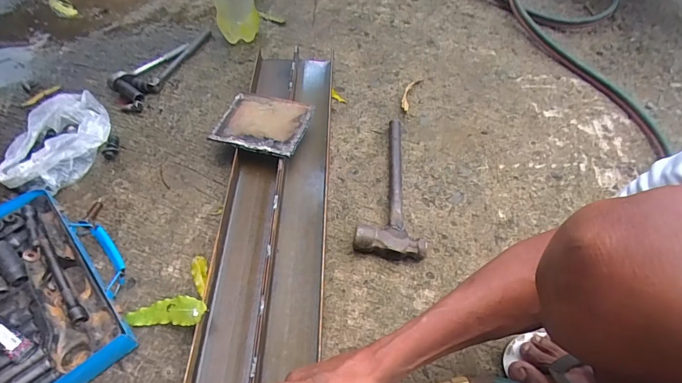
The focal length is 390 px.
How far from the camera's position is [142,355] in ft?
1.580

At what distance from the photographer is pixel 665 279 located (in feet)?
0.562

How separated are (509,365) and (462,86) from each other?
504 millimetres

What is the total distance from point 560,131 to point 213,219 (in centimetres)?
63.3

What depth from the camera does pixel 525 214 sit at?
0.624 metres

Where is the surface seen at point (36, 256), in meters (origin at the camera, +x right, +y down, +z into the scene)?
(-0.413, 0.088, 0.527)

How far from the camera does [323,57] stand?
80.5cm

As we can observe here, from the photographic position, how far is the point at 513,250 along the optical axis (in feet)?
1.284

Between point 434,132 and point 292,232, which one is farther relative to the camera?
point 434,132

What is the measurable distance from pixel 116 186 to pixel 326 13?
22.34 inches

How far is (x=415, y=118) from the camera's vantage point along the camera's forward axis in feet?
2.328

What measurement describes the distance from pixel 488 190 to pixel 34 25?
1.040m

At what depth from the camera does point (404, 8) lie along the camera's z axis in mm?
896

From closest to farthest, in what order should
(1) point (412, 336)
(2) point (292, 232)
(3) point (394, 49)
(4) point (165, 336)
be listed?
(1) point (412, 336) → (4) point (165, 336) → (2) point (292, 232) → (3) point (394, 49)

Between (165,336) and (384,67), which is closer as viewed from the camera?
(165,336)

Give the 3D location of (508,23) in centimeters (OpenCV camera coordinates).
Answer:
(36.9, -37.1, 85.6)

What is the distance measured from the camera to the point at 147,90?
74.1 centimetres

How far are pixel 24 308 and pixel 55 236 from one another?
0.107 metres

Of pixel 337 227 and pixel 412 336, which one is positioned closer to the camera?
pixel 412 336

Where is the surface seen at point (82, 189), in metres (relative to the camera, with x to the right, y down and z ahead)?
(-0.414, -0.003, 0.622)

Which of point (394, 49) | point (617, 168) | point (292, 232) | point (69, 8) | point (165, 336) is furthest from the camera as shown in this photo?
point (69, 8)

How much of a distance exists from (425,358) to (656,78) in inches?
33.10

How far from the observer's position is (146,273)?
21.46 inches
